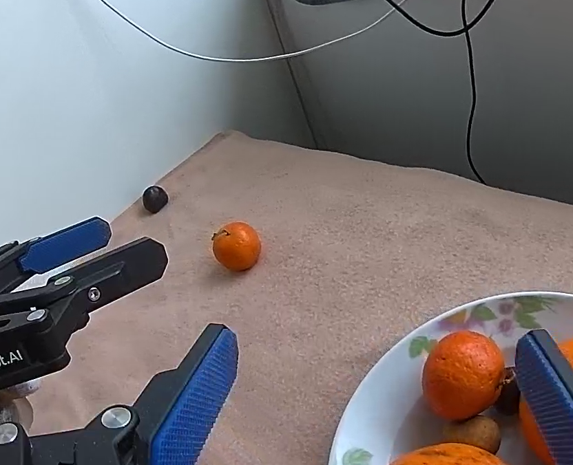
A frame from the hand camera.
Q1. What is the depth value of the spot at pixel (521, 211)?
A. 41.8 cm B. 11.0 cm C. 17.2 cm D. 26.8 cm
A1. D.

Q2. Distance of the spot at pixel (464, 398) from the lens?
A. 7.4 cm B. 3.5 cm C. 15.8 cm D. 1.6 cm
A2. C.

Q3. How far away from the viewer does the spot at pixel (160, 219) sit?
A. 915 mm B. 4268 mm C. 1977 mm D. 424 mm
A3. D.

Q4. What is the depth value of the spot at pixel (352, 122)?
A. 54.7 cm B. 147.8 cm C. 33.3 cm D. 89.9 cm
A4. A.

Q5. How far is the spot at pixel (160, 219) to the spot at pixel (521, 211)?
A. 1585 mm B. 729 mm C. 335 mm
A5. C.

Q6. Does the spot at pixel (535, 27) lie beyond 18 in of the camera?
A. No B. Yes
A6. A.

